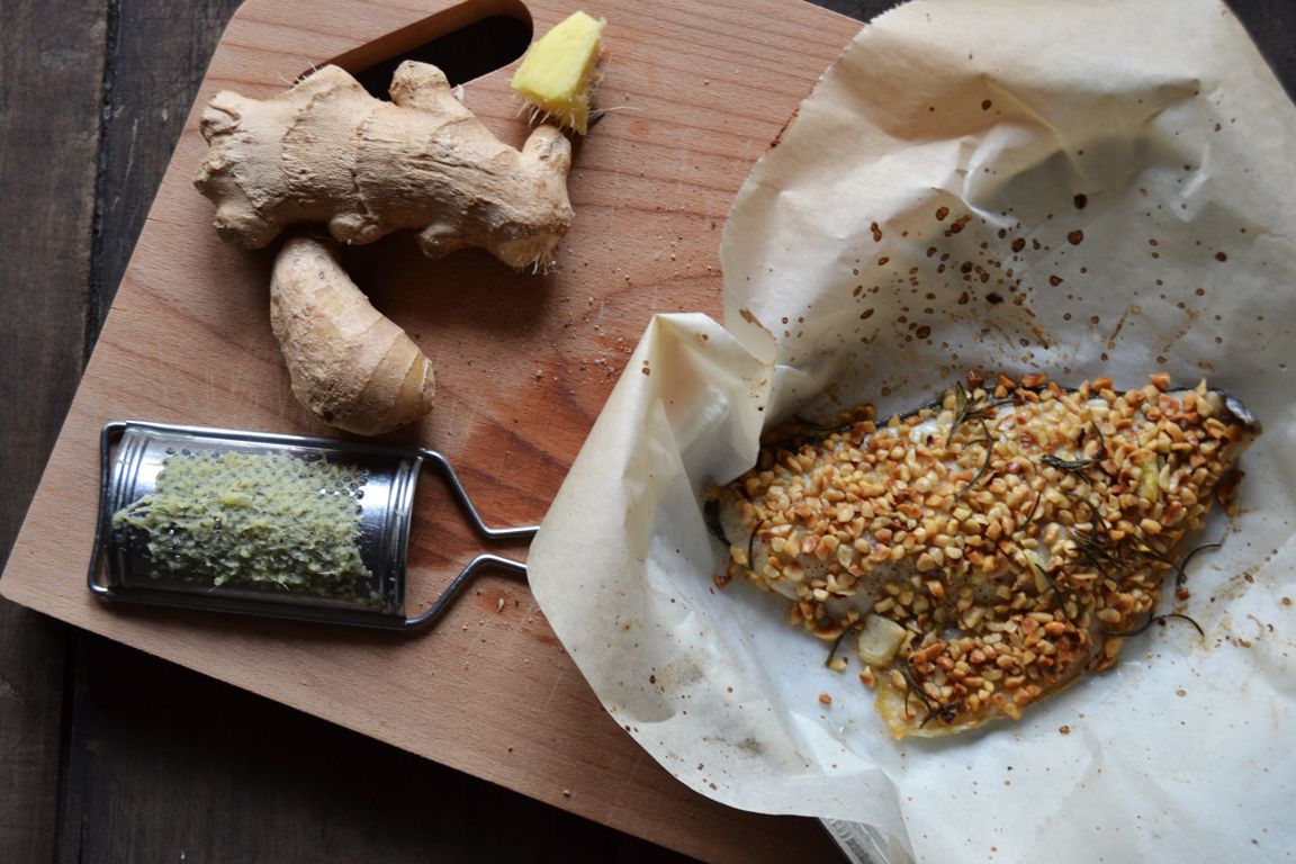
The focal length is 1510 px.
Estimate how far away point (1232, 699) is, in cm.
48.8
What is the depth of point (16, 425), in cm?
54.9
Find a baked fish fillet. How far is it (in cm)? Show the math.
Pixel: (982, 533)
Edges: (718, 581), (1239, 476)
Span in pixels = sqrt((1239 - 718)^2 + (581 - 476)^2) = 531 px
Actual span ≈ 17.3 cm
Distance from the camera = focal length * actual span / span in pixels = 1510 * 17.3 / 531 = 49.2 cm
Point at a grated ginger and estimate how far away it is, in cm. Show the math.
Pixel: (255, 523)
Edges: (118, 511), (357, 533)
Span in pixels = sqrt((357 - 118)^2 + (533 - 511)^2) = 240 px
Actual span ≈ 7.9 cm
Distance from the camera = focal length * actual span / span in pixels = 1510 * 7.9 / 240 = 49.7 cm
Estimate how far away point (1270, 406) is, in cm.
49.4
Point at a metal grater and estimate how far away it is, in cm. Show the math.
Pixel: (375, 533)
Edges: (99, 511), (527, 538)
Span in pixels = sqrt((527 - 99)^2 + (538 - 511)^2) = 429 px
Actual span ≈ 14.4 cm
Distance from the camera = focal length * actual span / span in pixels = 1510 * 14.4 / 429 = 50.7 cm
